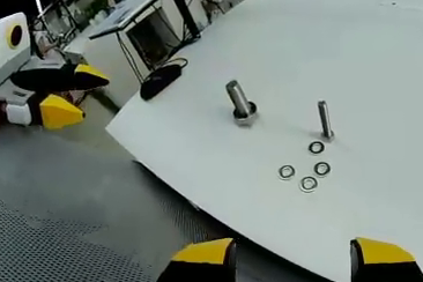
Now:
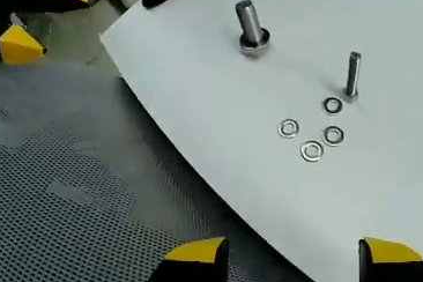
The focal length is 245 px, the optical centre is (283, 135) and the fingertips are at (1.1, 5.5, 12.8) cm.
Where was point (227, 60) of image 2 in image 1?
[223, 131]
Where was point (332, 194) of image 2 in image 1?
[331, 213]
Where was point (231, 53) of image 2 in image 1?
[227, 125]
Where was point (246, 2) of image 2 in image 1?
[233, 83]
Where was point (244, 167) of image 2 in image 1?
[256, 208]
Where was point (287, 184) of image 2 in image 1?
[293, 213]
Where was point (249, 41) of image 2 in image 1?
[240, 113]
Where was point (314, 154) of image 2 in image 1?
[310, 186]
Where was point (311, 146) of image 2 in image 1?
[307, 181]
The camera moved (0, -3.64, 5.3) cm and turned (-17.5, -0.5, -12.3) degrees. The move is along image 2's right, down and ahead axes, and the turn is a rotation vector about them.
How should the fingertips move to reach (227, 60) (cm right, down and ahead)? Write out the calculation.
Same point in image 1: (223, 131)
Lens distortion: too large to triangulate
Depth ≈ 27.6 cm
Right of the camera ≈ -6.7 cm
Down from the camera ≈ -8.8 cm
Offset = (right, down, depth) − fingertips = (-6.7, -8.8, 27.6) − (1.1, 5.5, 12.8) = (-7.8, -14.3, 14.8) cm
Between the fingers? no
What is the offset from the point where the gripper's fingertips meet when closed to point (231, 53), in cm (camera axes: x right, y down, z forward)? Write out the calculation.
Same point in image 1: (227, 125)
Lens distortion: too large to triangulate
Depth ≈ 27.9 cm
Right of the camera ≈ -6.2 cm
Down from the camera ≈ -9.8 cm
Offset = (right, down, depth) − fingertips = (-6.2, -9.8, 27.9) − (1.1, 5.5, 12.8) = (-7.3, -15.3, 15.1) cm
Between the fingers? no
